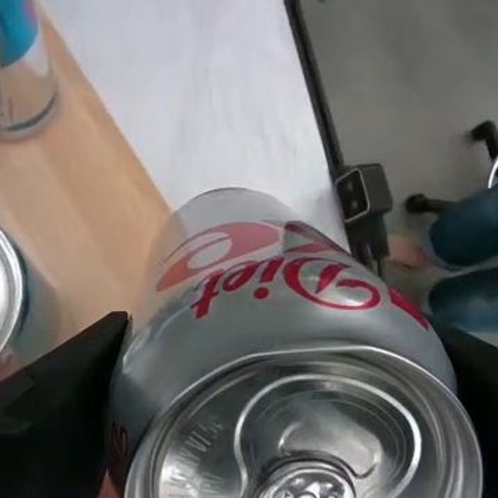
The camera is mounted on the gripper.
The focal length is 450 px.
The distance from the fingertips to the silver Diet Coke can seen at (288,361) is 4.6 cm.
